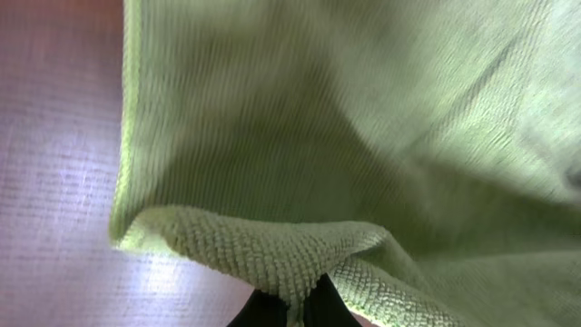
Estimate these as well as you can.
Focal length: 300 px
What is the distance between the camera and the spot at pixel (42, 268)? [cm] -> Its depth is about 11.5cm.
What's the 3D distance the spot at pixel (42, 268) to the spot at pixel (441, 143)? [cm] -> 18.6cm
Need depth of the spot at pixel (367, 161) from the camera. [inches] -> About 5.5in.
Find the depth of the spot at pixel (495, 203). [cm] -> Estimated at 17.3cm.
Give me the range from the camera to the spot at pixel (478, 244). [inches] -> Maybe 6.8in.
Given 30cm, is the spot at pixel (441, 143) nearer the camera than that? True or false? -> True
